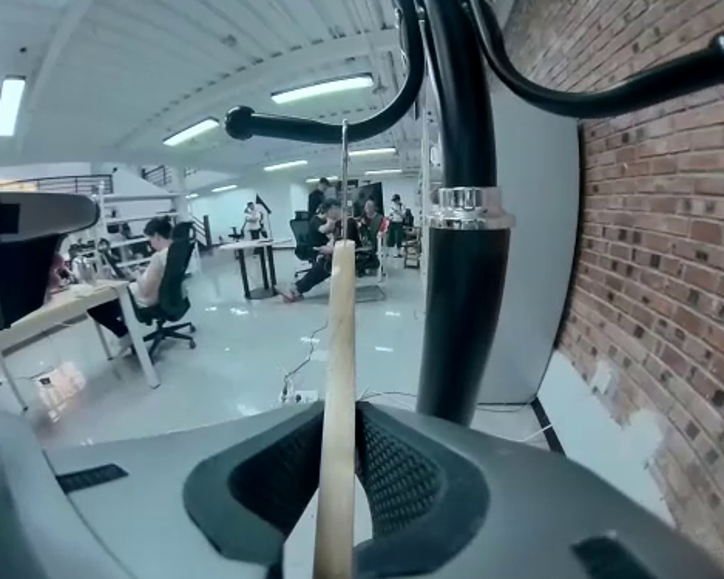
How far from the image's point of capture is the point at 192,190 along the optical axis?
12.698 ft

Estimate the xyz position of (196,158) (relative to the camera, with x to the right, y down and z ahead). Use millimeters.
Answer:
(-3161, -2533, 3491)

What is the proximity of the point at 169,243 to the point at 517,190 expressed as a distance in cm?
225.1

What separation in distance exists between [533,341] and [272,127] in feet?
4.224

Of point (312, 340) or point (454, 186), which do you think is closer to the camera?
point (454, 186)

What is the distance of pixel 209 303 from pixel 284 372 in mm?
1955

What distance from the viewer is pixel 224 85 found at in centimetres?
206.3

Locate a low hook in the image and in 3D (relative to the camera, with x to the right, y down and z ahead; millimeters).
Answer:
[312, 127], at (-27, -92, 114)

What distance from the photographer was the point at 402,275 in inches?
141.72

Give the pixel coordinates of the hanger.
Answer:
[334,409]

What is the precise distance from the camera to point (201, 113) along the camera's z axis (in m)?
2.377

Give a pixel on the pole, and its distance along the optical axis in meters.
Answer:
(463, 289), 0.121 meters

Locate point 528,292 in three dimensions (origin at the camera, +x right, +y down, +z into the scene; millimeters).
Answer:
(735, 18, 918)

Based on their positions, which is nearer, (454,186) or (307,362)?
(454,186)

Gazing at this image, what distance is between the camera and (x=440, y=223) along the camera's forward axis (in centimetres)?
11.7

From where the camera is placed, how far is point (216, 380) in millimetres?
1363

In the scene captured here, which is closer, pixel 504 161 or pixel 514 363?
pixel 504 161

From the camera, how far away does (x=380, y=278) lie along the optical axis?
3427 mm

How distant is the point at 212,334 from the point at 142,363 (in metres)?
0.827

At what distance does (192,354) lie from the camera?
1.621m
